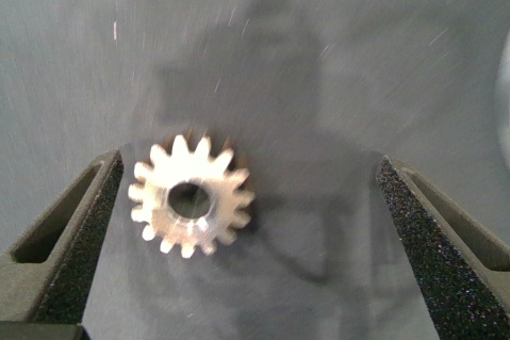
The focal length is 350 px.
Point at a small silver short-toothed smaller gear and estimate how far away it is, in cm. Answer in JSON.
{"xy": [198, 211], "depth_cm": 12.8}
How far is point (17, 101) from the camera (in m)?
0.137
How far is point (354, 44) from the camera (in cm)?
12.8
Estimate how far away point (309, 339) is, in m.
0.164
